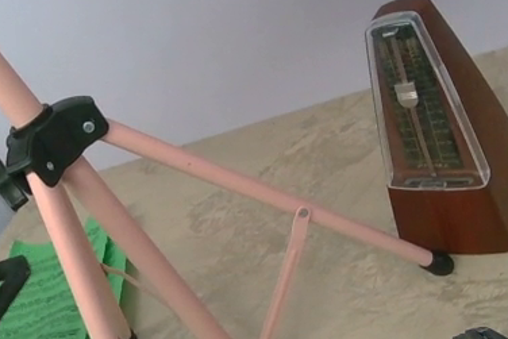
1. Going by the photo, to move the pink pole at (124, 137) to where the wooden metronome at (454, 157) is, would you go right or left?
right
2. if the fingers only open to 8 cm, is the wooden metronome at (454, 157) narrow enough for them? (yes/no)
No
